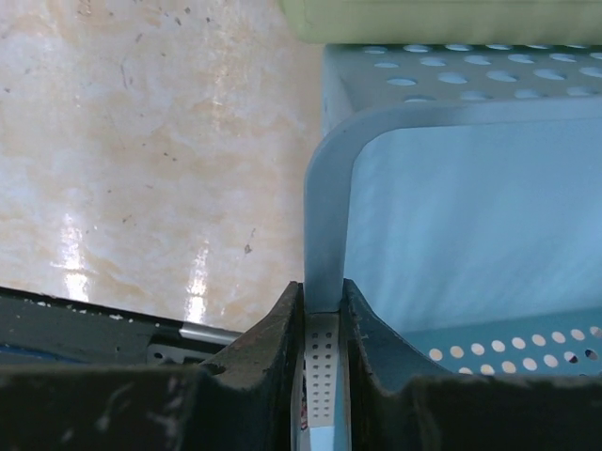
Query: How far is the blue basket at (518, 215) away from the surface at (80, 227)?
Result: about 280 mm
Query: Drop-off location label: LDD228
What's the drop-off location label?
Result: LDD228
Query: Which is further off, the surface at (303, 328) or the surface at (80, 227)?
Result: the surface at (80, 227)
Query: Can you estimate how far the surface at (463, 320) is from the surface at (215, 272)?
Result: about 181 mm
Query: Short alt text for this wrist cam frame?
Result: Gripper at the rim of a blue perforated basket
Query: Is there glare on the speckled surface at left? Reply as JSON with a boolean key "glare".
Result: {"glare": true}
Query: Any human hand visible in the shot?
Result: No, none visible
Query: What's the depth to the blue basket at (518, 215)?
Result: about 230 mm
